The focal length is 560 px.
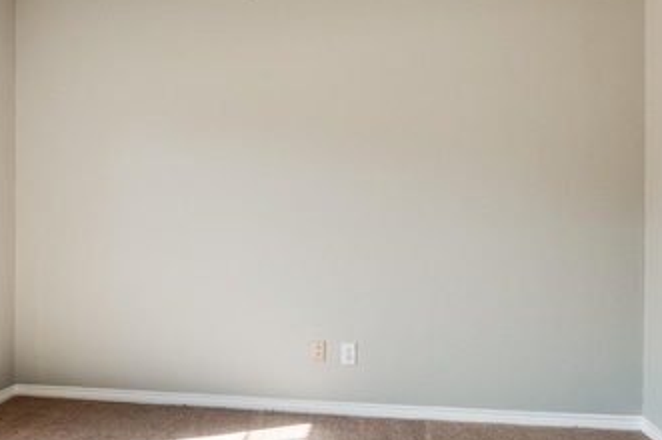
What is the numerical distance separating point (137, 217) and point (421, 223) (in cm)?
170

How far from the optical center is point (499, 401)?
131 inches

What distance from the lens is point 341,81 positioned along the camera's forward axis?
3333 mm

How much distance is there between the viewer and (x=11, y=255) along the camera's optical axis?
3.30 meters

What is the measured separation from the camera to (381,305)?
10.9ft

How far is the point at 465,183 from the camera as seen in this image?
10.9 ft

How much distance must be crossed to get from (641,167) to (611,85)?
462mm

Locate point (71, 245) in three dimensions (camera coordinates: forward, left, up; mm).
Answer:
(3360, 1681, -161)

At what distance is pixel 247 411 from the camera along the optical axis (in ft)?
10.8

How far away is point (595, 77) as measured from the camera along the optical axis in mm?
3319

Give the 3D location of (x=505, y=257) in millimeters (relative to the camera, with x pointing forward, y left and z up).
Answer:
(3326, -918, -205)

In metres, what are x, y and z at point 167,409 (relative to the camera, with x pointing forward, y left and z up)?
(3.25, 1.00, -1.14)

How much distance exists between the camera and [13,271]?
332 centimetres

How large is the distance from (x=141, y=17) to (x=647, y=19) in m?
2.81

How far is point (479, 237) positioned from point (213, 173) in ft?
5.13

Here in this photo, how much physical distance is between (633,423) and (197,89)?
305cm

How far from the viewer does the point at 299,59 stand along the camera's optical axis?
131 inches

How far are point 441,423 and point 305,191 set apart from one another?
4.94 ft
